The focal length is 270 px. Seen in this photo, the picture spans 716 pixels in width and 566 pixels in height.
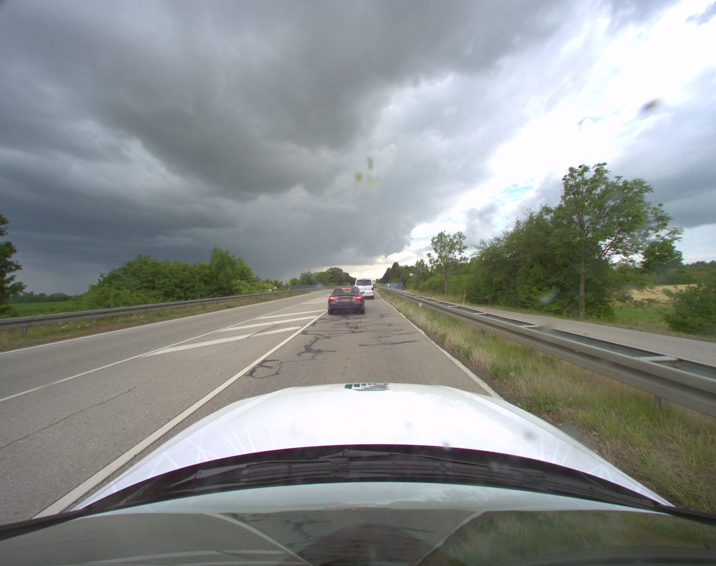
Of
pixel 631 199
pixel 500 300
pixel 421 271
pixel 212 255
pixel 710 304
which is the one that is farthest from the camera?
pixel 421 271

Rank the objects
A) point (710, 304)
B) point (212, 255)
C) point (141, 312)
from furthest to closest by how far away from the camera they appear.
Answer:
point (212, 255) > point (141, 312) > point (710, 304)

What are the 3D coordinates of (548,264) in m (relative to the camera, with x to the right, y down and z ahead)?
(8.83, -0.80, 12.79)

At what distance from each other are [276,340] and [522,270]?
11.7 m

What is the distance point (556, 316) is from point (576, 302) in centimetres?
121

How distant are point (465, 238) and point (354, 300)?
53.4 ft

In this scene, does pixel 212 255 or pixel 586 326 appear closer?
pixel 586 326

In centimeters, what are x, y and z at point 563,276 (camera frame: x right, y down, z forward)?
(853, -22, 1140)

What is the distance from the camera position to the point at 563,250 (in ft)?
36.8

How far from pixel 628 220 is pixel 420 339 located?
8399 millimetres

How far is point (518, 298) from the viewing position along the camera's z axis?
47.2 feet

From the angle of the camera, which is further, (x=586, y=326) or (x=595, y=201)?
(x=595, y=201)

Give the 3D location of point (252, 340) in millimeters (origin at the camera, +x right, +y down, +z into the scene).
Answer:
(-3042, 1600, 7392)

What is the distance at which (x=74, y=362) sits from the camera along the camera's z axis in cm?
552

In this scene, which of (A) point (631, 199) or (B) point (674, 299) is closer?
(B) point (674, 299)

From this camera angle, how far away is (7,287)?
47.2 ft

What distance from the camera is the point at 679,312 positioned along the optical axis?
761cm

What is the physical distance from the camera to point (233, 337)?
25.7ft

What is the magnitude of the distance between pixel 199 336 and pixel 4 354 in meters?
3.99

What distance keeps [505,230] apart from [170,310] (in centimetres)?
1829

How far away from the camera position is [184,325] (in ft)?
34.4

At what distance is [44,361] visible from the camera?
564cm

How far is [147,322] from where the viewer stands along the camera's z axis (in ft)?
36.7
